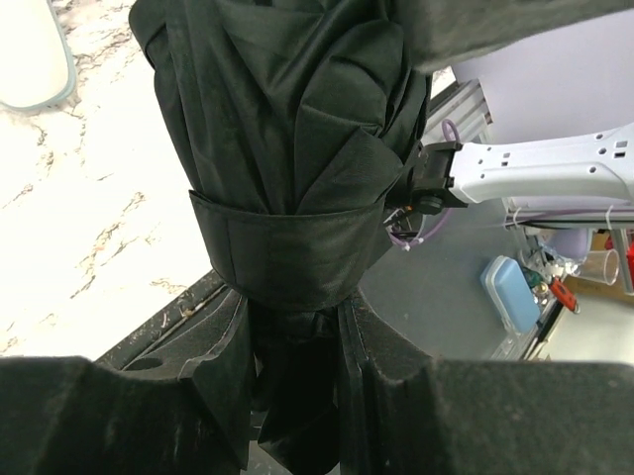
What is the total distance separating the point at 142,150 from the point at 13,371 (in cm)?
42.3

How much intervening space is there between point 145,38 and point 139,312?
1.248 ft

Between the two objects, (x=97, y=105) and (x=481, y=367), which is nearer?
(x=481, y=367)

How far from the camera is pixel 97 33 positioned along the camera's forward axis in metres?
0.38

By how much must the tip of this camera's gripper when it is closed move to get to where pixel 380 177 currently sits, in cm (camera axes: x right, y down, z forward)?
(2.1, -3.5, -5.4)

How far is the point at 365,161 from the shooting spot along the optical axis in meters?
0.09

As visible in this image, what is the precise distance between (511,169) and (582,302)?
9.267ft

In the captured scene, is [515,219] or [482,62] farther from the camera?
[515,219]

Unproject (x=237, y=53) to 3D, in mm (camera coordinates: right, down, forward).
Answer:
(-18, -40, 83)

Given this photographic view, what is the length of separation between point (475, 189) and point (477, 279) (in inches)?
14.71

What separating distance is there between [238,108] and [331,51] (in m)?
0.02

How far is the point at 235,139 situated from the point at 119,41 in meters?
0.40

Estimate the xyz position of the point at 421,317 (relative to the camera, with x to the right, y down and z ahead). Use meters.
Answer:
(0.178, 0.131, 0.679)

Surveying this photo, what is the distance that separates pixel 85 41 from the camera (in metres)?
0.37

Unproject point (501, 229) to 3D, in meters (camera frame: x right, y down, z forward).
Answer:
(0.382, -0.028, 0.811)

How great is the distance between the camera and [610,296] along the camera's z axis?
8.393ft

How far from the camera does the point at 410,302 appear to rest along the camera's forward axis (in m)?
0.66

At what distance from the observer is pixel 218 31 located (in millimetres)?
80

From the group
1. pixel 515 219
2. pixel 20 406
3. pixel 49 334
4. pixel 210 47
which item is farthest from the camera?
pixel 515 219

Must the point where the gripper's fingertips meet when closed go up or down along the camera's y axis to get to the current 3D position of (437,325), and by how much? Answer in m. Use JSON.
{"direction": "down", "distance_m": 0.132}

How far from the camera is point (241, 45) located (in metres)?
0.08

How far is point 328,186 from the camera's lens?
0.09m

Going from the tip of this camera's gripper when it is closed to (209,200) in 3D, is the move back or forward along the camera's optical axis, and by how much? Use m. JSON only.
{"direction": "back", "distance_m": 0.048}

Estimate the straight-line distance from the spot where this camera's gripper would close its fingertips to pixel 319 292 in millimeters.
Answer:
42

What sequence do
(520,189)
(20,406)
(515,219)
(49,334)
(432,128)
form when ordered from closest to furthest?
(20,406), (49,334), (520,189), (432,128), (515,219)

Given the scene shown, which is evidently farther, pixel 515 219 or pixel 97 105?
pixel 515 219

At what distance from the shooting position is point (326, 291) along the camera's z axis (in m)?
0.11
